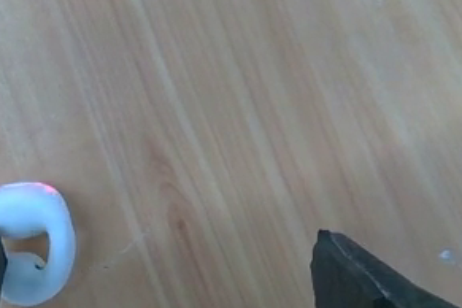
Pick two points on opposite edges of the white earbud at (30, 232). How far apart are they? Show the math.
Physical size ≈ 2.8 cm
Edge pixels: (19, 183), (47, 300)
Size in pixels = √((47 − 19)² + (300 − 183)²) = 120 px
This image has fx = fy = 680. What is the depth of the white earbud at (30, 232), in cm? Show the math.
Depth = focal length × physical size / size in pixels = 680 × 2.8 / 120 = 15.9 cm
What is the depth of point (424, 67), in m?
0.169
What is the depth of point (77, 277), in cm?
16.4
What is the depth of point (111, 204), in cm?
16.4
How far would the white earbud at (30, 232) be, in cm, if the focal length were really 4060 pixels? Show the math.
Depth = focal length × physical size / size in pixels = 4060 × 2.8 / 120 = 94.7 cm
